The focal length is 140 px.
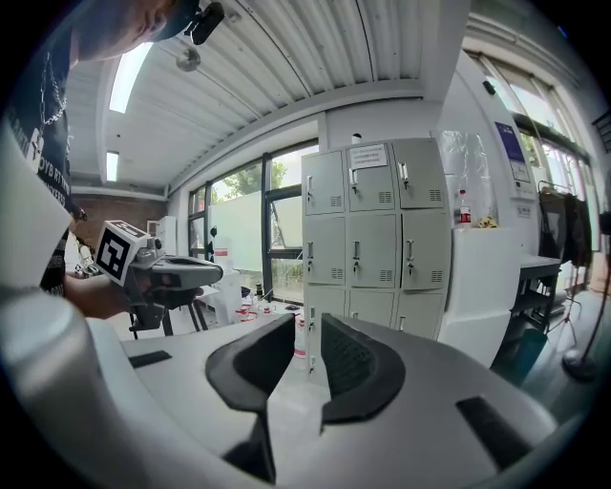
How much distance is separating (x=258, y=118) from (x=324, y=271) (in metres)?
2.162

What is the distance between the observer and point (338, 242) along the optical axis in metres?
0.869

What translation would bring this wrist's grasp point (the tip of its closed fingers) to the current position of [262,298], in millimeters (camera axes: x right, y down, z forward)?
(-655, 757, 1906)

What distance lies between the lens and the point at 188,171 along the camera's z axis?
2.489 meters

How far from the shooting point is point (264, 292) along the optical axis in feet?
6.746

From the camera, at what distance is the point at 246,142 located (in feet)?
5.947

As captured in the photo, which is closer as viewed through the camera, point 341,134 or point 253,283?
point 341,134

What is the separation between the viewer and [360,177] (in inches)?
31.56

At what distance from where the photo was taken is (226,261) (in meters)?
1.758

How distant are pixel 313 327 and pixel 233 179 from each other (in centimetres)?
279.6

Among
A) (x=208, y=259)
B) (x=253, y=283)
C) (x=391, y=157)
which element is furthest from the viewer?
(x=208, y=259)

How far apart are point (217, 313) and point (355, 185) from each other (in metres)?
2.274

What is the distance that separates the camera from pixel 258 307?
1556 millimetres

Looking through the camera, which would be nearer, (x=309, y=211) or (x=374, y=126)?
(x=309, y=211)

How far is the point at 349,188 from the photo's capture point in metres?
0.833

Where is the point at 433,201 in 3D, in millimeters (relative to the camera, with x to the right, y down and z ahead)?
(702, -237, 628)

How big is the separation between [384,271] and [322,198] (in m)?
0.590

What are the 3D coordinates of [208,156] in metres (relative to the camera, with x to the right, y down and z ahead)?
(-1.788, -1.600, 2.094)

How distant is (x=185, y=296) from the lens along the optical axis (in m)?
0.199

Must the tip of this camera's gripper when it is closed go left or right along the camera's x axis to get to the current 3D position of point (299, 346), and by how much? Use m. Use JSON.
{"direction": "left", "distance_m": 0.063}

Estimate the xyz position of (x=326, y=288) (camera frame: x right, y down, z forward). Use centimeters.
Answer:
(12.6, 29.5, 91.4)

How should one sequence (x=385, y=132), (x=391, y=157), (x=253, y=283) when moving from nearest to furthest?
(x=391, y=157) → (x=385, y=132) → (x=253, y=283)

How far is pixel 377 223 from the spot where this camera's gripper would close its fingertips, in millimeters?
799

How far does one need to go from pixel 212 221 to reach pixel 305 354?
302.0 centimetres

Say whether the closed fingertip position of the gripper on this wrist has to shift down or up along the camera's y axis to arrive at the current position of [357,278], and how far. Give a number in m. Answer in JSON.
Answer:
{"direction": "down", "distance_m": 0.154}

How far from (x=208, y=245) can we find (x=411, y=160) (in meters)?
3.426

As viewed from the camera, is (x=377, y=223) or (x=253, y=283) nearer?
(x=377, y=223)
